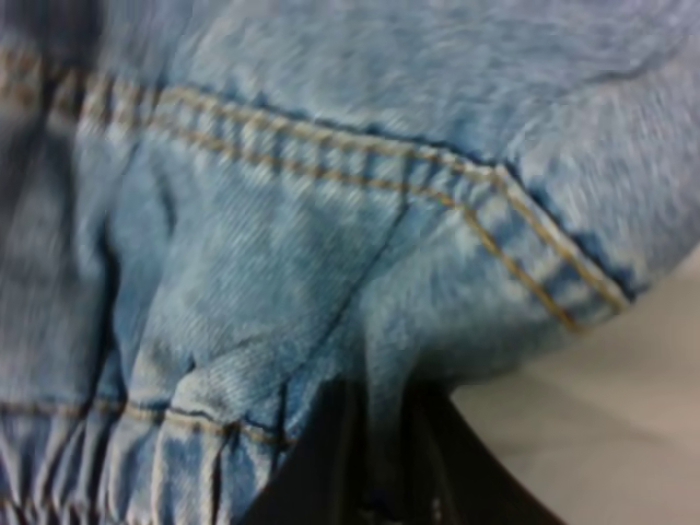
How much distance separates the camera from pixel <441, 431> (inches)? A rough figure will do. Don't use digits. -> four inches
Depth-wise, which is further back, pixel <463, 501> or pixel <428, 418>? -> pixel <428, 418>
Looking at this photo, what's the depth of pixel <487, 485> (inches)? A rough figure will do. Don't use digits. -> three inches
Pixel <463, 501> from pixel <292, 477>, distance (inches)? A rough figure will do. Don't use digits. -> one inch
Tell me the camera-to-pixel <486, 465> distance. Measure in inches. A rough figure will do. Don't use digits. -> four inches
